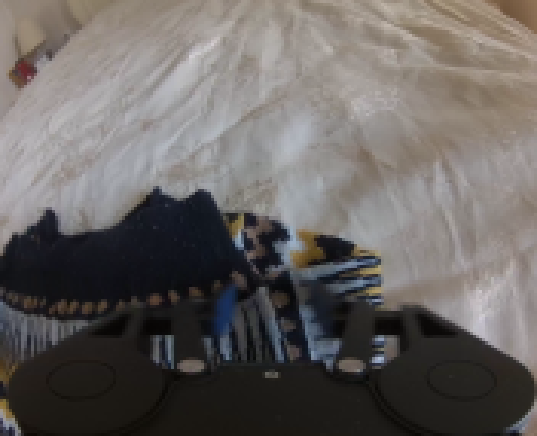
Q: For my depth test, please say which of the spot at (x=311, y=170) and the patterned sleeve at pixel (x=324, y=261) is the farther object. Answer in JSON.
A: {"result": "spot at (x=311, y=170)"}
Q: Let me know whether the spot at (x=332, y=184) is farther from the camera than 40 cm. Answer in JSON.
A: {"result": false}
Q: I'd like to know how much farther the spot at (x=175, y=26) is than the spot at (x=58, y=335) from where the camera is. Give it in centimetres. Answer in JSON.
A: {"result_cm": 33.0}
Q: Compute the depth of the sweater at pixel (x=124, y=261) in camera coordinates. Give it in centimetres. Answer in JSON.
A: {"result_cm": 17.4}
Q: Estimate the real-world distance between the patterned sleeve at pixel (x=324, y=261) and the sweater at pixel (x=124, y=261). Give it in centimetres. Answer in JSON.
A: {"result_cm": 13.9}
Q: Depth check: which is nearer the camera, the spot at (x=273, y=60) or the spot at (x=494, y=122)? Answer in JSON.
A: {"result": "spot at (x=494, y=122)"}
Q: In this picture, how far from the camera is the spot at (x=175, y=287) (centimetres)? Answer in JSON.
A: {"result_cm": 16.0}
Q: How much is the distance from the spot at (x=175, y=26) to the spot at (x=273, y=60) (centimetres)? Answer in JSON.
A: {"result_cm": 37.2}
